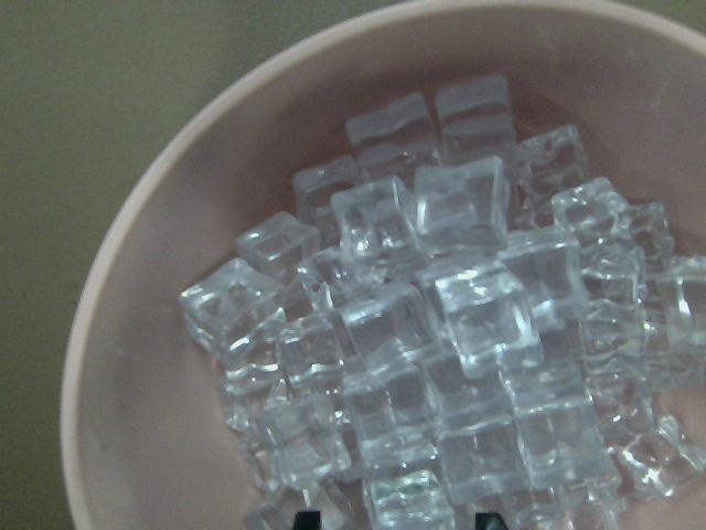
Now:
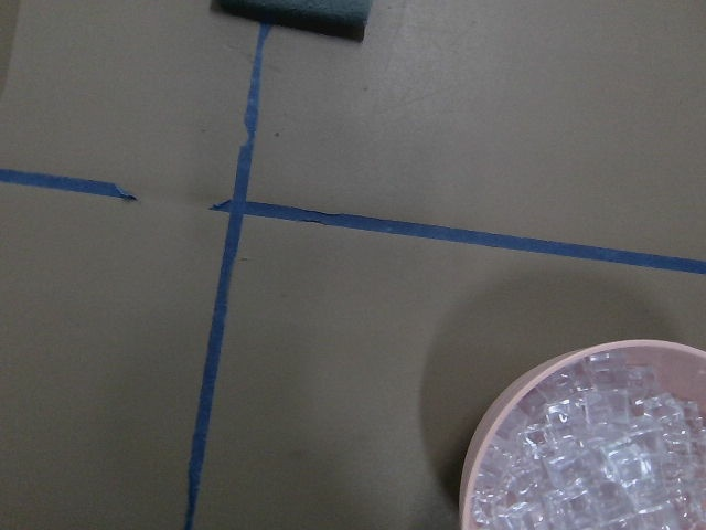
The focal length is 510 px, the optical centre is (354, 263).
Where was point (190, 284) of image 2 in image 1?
out of view
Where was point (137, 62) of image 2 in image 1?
out of view
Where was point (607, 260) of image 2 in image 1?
out of view
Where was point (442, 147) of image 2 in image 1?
out of view
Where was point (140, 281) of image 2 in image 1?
out of view
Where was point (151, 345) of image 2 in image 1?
out of view
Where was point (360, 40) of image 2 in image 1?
out of view
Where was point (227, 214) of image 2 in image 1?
out of view
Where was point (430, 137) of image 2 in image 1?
out of view
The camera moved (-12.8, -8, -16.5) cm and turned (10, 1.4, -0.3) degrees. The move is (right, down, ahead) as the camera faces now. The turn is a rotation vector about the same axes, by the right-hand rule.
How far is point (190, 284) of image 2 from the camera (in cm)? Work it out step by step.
Same point in image 1: out of view, so can't triangulate
Estimated depth ≈ 37.0 cm
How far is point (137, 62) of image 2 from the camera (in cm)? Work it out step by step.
Same point in image 1: out of view, so can't triangulate
Estimated depth ≈ 38.0 cm
